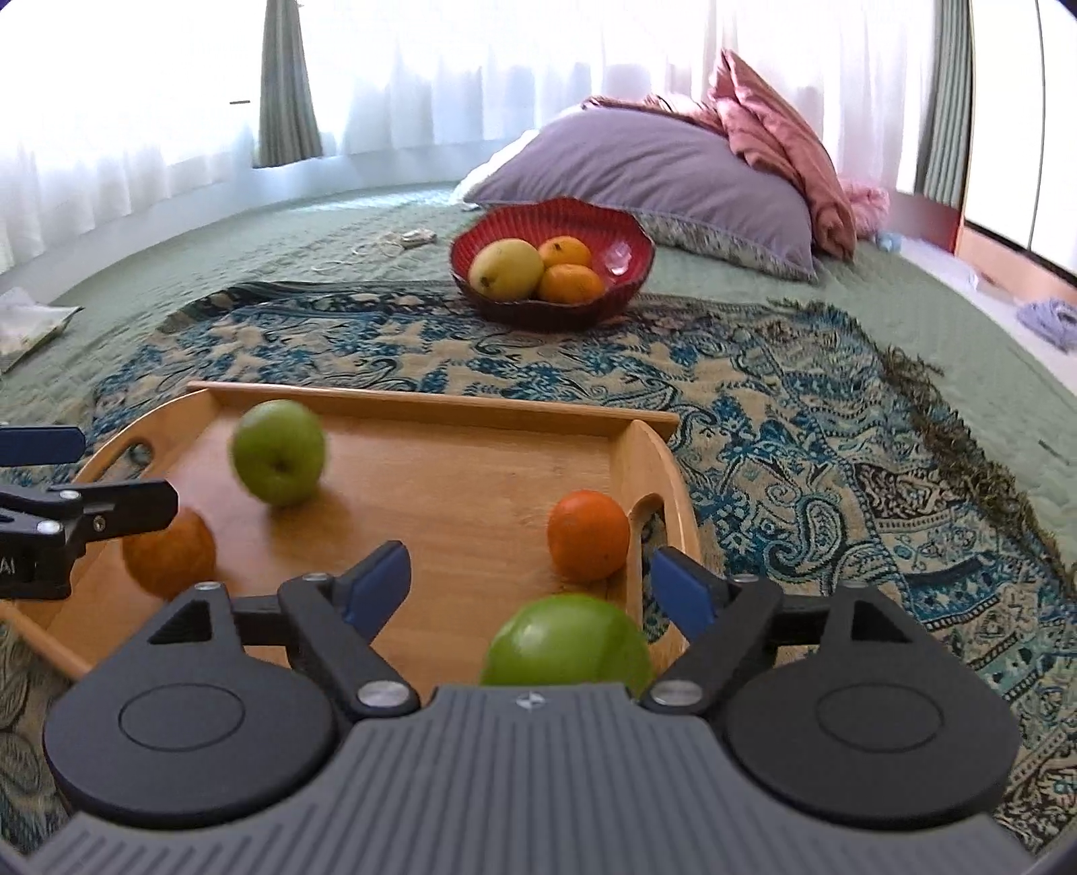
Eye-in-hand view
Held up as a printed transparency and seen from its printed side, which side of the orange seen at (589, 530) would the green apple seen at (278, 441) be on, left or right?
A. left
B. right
A
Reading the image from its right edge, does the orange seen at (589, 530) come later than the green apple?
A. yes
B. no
B
